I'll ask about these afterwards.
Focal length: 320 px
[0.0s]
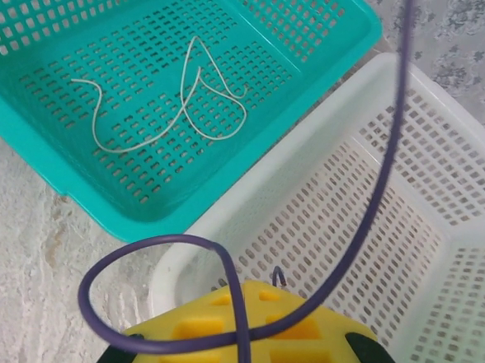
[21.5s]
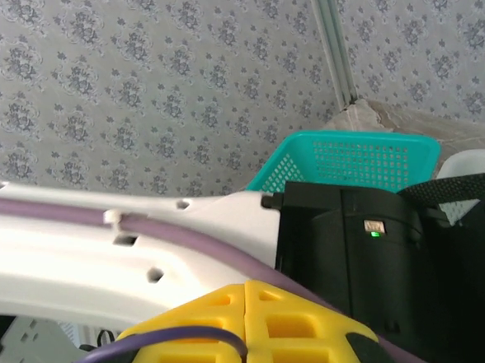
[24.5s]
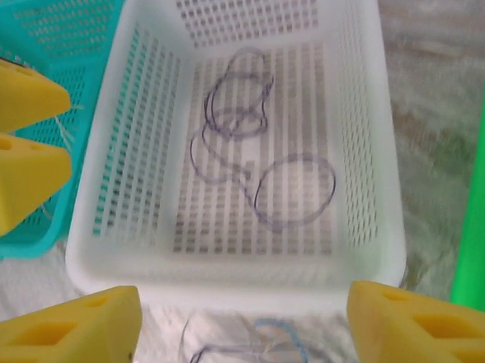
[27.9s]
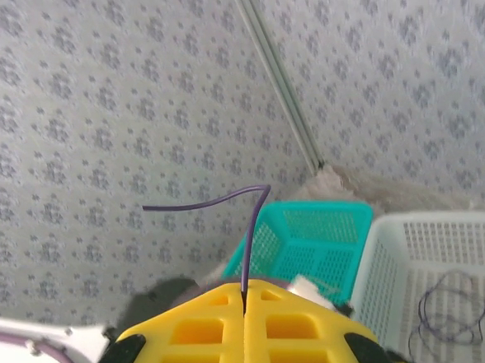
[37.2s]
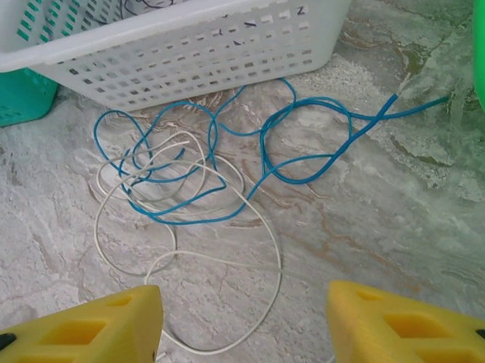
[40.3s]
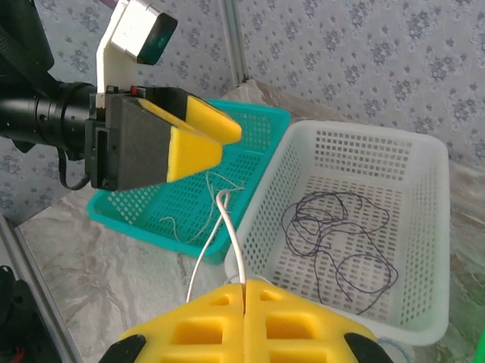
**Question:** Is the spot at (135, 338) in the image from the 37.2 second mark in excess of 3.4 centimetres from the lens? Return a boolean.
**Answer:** true

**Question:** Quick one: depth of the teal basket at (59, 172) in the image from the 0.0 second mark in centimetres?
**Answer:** 18.1 centimetres

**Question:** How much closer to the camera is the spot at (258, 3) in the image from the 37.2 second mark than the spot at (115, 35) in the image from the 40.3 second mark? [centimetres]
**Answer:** 7.4 centimetres

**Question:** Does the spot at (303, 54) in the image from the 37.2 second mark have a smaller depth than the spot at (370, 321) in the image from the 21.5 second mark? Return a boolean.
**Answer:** false

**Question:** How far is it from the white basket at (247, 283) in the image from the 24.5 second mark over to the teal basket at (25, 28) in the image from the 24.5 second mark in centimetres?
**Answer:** 50.9 centimetres

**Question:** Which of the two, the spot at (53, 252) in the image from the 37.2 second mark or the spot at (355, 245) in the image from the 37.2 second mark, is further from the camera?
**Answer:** the spot at (53, 252) in the image from the 37.2 second mark

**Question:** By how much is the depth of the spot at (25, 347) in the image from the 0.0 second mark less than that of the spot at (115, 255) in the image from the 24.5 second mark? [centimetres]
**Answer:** 6.7 centimetres

